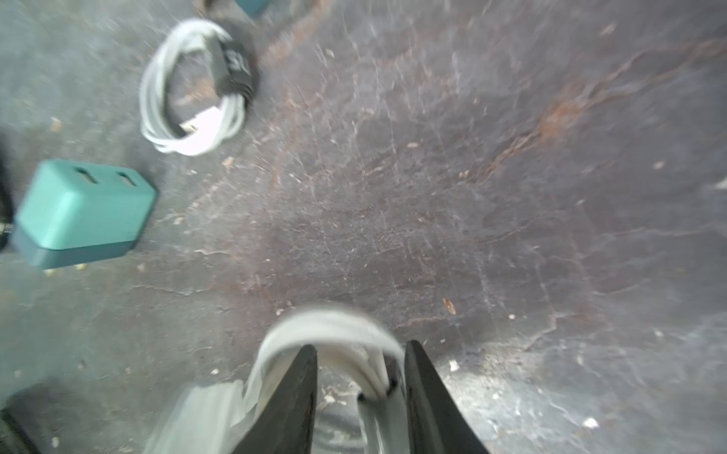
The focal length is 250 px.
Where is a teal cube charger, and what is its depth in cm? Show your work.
Location: (81, 215)
Endpoints: (78, 263), (89, 163)
Span in the image = sqrt((89 - 78)^2 + (263 - 163)^2) = 101 px
True span: about 5.0 cm
Depth = focal length * true span / span in the image = 250 * 5.0 / 101 = 12.4 cm
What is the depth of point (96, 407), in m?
0.179
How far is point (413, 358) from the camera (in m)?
0.083
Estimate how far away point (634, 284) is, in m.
0.094
